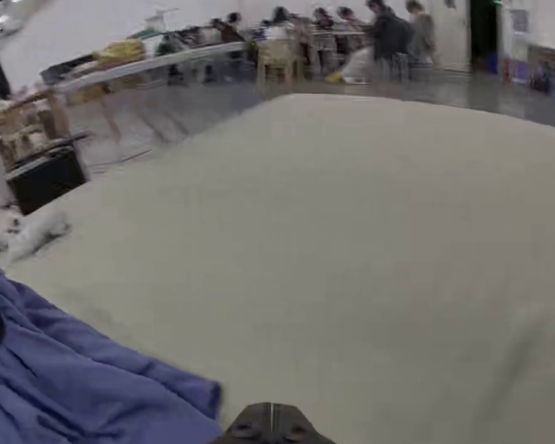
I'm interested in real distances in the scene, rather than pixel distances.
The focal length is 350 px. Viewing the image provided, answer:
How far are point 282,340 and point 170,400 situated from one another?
0.126 metres

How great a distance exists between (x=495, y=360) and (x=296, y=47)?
5.589 m

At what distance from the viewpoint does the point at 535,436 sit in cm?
19.1

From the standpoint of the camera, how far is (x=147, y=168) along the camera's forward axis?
0.838 meters

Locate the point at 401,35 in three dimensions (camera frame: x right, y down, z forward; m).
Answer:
(1.660, -2.556, 4.269)

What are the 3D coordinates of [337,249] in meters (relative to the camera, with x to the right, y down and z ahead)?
(0.075, 0.034, 0.439)

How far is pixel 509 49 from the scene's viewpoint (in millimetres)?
4958

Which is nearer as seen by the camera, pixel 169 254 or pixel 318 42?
pixel 169 254

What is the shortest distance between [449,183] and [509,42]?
6529mm

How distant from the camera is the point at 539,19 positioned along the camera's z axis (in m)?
4.455

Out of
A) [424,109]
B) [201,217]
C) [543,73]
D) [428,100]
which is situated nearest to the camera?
[201,217]

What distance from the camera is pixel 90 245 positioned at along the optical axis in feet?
1.735

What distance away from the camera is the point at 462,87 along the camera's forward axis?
4512 mm

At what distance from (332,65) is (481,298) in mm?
5443

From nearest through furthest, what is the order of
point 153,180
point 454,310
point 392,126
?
point 454,310
point 153,180
point 392,126

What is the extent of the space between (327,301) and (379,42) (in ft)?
15.357

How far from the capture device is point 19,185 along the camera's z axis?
133.1cm

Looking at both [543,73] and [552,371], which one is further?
[543,73]

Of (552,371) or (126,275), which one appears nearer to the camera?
(552,371)

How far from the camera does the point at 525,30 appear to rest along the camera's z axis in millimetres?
4636

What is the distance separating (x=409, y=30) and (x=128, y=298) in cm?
521.3

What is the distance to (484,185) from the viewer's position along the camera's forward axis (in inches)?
22.11

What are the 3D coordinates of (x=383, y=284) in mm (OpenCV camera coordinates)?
(115, 66, 371)
